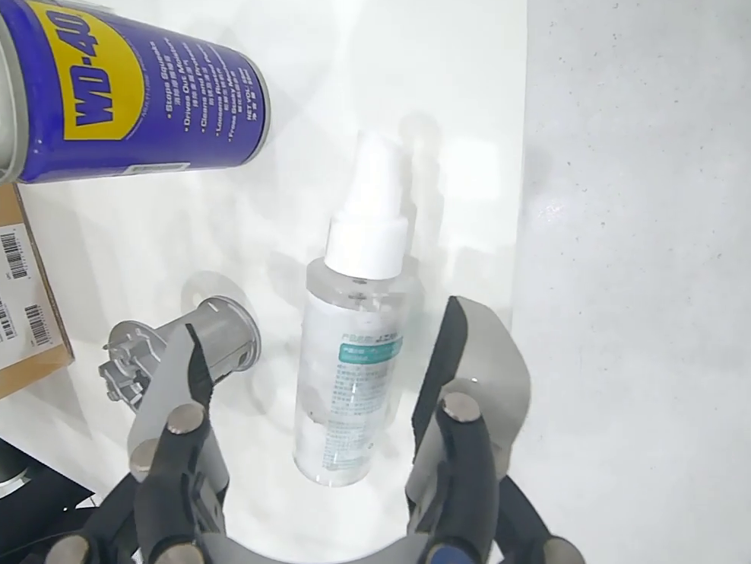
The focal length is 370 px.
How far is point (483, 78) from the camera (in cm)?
10.9
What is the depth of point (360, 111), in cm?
13.0
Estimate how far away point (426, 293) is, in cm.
14.5
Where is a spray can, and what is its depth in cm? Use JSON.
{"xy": [26, 88], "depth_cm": 7.5}
